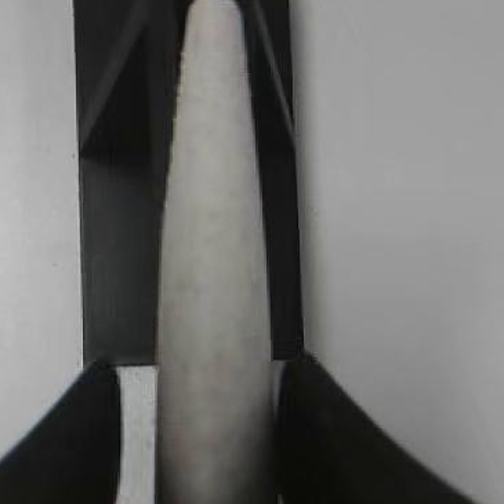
distance left right from fingers to the pale knife handle seen at <210, 309>? Answer in a sentence.
Answer: The left/right displacement of the pale knife handle seen at <210, 309> relative to the tool tip is 0.001 m right.
What distance is the pale knife handle seen at <210, 309> from the camera at? Answer in a sentence.
Answer: The camera's distance to the pale knife handle seen at <210, 309> comes out to 0.103 m.
how much up/down does the arm need to go, in the gripper frame, to face the pale knife handle seen at <210, 309> straight on
Answer in a sentence.
Answer: Aligning the fingers with the pale knife handle seen at <210, 309>, as seen in the wrist camera, takes a vertical move of 0.025 m up.
